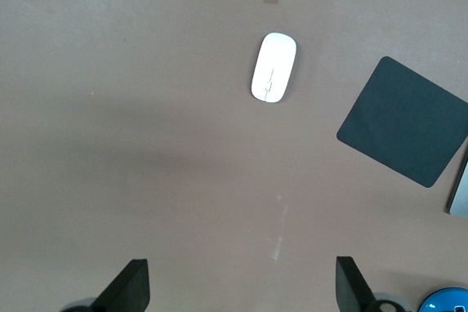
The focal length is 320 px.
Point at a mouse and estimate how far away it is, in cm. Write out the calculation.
Pixel: (274, 63)
Endpoints: (264, 100), (283, 33)
Span in pixels = √((283 - 264)² + (100 - 33)²) = 70 px
Actual span ≈ 11.3 cm
Distance = focal length · actual span / span in pixels = 320 · 11.3 / 70 = 51.7 cm
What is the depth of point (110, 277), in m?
0.637
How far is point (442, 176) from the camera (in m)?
0.576
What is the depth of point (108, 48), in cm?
52.9
